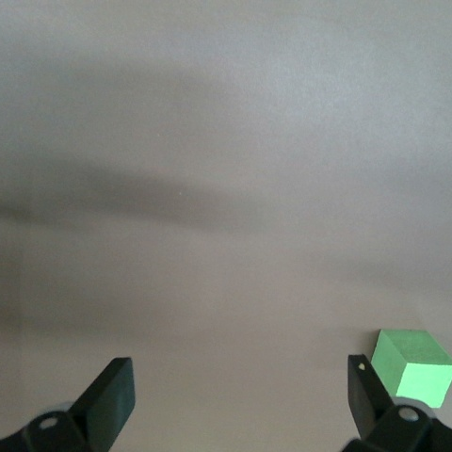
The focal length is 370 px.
Prompt: sideways + vertical offset from gripper axis to the green cube
Answer in a sentence.
Response: To line the gripper up with the green cube, it should move 0.163 meters to the right and 0.107 meters down.

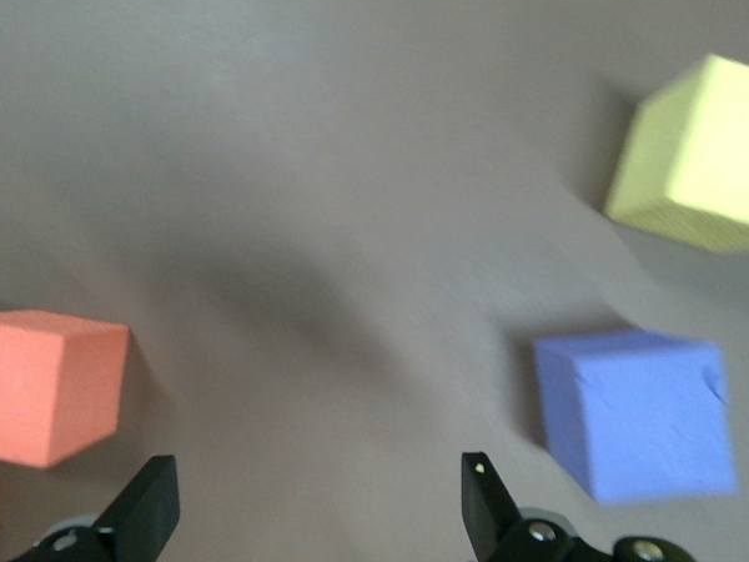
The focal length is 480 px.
Prompt: sideways + vertical offset from gripper axis to the orange block at (34, 375)
Answer in a sentence.
Response: To line the gripper up with the orange block at (34, 375), it should move 0.132 meters to the left and 0.012 meters up.

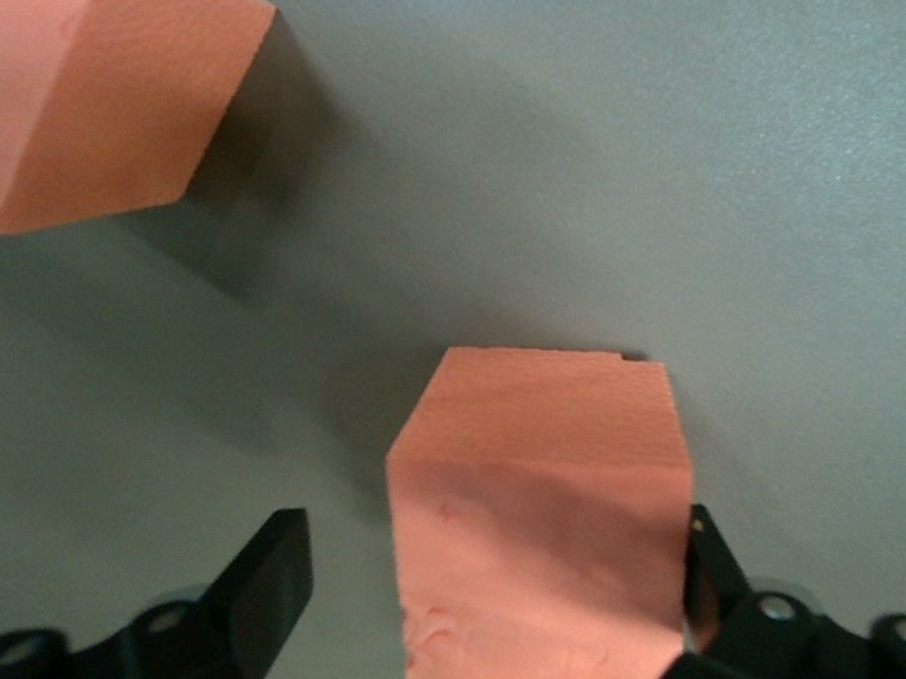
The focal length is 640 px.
Prompt: sideways + vertical offset from gripper axis to the pink block at (130, 40)
Answer in a sentence.
Response: To line the gripper up with the pink block at (130, 40), it should move 0.065 meters to the left and 0.109 meters up.

